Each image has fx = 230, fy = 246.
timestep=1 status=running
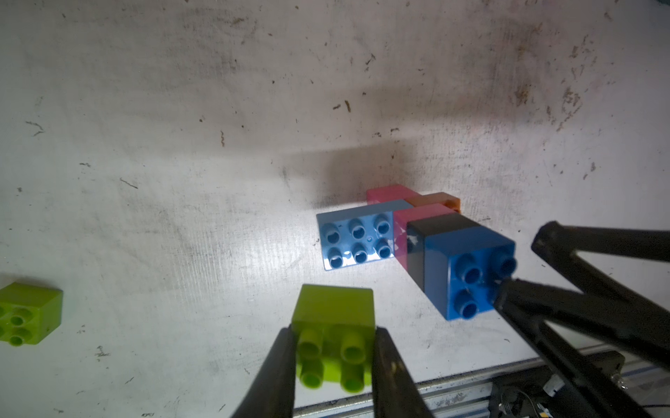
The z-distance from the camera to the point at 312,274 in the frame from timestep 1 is 8.5 inches.
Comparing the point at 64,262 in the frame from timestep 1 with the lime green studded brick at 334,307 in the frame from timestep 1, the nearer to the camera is the lime green studded brick at 334,307 in the frame from timestep 1.
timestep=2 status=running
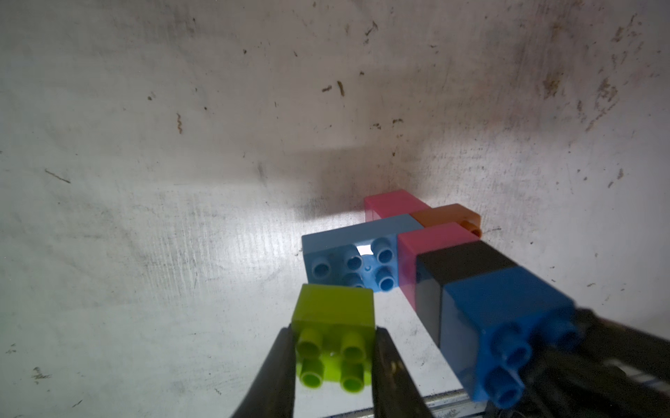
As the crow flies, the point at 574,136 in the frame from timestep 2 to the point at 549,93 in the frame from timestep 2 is 1.7 inches.
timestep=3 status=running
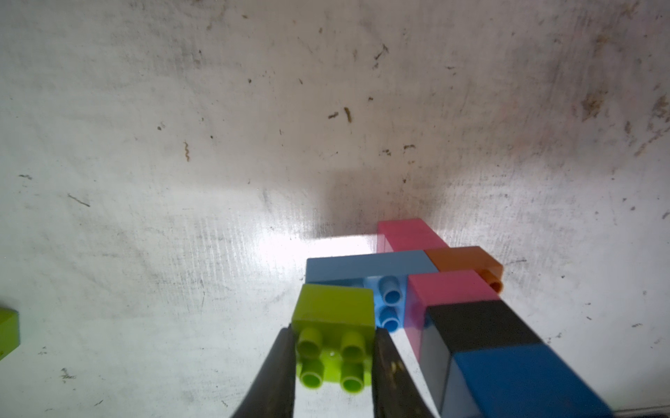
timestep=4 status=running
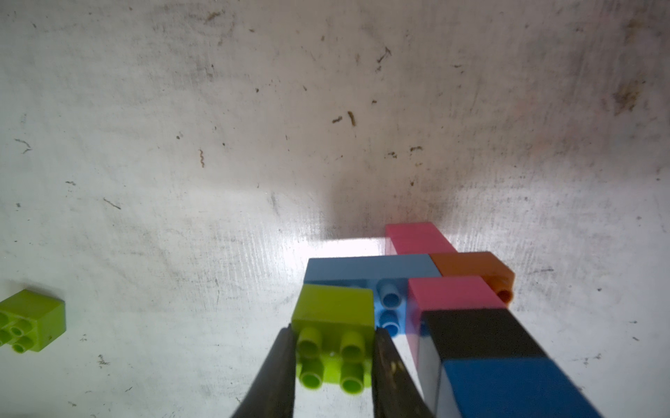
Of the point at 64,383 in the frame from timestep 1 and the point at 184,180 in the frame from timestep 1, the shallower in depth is the point at 184,180 in the frame from timestep 1.
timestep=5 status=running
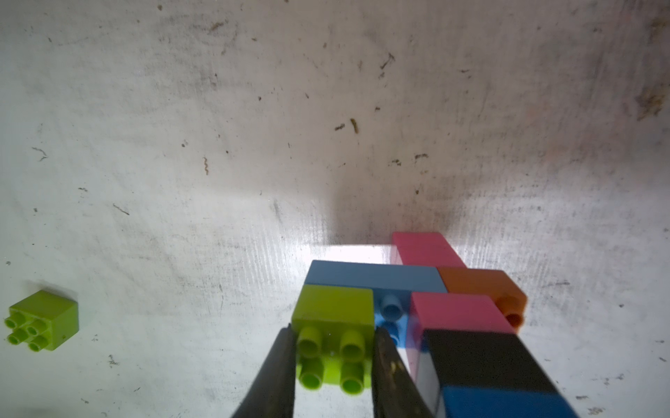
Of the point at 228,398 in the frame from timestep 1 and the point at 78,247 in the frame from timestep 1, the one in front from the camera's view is the point at 78,247 in the frame from timestep 1.
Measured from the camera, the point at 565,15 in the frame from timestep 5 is 4.5 inches away.
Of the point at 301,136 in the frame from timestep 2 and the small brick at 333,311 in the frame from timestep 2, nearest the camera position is the small brick at 333,311 in the frame from timestep 2.
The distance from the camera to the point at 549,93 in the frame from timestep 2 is 6.6 inches.
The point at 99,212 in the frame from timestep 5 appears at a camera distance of 6.6 inches.
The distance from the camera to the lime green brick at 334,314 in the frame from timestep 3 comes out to 3.5 inches.
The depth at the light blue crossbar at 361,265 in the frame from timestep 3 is 4.7 inches.
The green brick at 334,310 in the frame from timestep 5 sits 3.5 inches from the camera.
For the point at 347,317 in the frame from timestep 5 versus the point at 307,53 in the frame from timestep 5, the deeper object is the point at 307,53 in the frame from timestep 5.
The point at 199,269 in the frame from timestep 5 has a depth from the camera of 6.9 inches.
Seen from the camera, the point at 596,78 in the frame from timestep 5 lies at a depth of 4.7 inches.
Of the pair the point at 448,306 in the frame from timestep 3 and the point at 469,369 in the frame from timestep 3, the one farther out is the point at 448,306 in the frame from timestep 3.
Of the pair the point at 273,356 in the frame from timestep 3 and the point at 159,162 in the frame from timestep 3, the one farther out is the point at 159,162 in the frame from timestep 3.
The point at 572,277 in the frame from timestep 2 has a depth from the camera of 9.3 inches.
